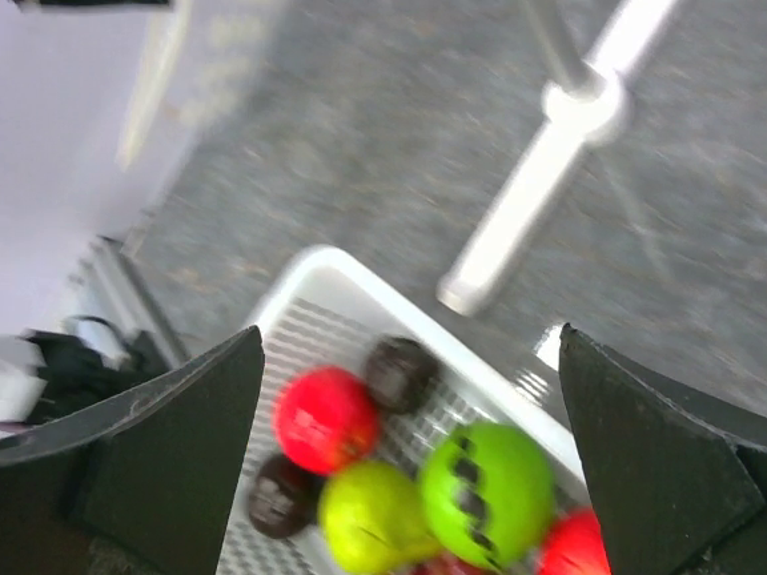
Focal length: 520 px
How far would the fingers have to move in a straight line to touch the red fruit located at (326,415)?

~24.7 cm.

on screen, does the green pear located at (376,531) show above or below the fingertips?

Below.

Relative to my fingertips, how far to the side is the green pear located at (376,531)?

Left by 2.4 cm.

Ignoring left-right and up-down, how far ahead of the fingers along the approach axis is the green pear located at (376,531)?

~0.7 cm.

